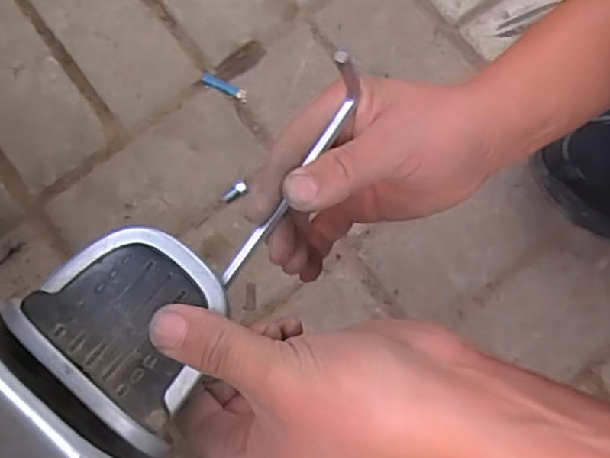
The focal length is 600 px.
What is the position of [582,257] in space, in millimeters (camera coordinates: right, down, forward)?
(238, 24, 526)

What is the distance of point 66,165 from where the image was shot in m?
0.521

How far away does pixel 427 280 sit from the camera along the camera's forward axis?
1.703ft

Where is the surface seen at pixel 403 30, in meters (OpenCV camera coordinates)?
(0.091, -0.183, 0.552)

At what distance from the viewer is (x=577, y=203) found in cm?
51.2

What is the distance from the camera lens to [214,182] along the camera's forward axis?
526 mm

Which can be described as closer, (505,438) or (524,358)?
(505,438)

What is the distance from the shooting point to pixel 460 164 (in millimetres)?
286

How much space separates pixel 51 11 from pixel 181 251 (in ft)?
1.324

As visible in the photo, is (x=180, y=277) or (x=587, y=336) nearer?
(x=180, y=277)

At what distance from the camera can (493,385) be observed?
0.211 m

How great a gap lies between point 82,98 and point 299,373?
1.365ft

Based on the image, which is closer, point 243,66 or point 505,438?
point 505,438

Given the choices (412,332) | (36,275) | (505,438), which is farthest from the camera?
(36,275)

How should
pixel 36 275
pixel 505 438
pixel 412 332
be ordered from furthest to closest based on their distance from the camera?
1. pixel 36 275
2. pixel 412 332
3. pixel 505 438

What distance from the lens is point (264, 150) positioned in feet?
1.752

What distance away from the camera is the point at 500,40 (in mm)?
555

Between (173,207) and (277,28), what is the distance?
0.193m

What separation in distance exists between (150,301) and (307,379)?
7.7 cm

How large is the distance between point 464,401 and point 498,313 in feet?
1.081

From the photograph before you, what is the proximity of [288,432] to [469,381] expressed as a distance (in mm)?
66

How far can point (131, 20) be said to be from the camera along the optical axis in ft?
1.790

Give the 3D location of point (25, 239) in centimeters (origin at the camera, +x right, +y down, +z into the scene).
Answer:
(-24.5, 0.9, 51.1)
